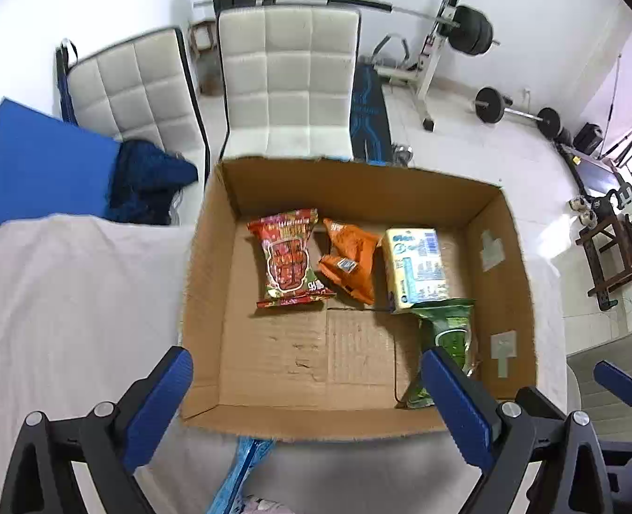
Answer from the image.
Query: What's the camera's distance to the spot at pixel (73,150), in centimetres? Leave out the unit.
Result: 49.9
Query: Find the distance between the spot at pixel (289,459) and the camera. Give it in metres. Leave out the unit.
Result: 0.256
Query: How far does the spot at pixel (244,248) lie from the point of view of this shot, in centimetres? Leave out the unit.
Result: 34.3
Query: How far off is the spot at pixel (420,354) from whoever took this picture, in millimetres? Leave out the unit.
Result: 303
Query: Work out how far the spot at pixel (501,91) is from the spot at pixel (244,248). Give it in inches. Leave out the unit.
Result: 97.3
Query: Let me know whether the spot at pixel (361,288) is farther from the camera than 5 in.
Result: Yes
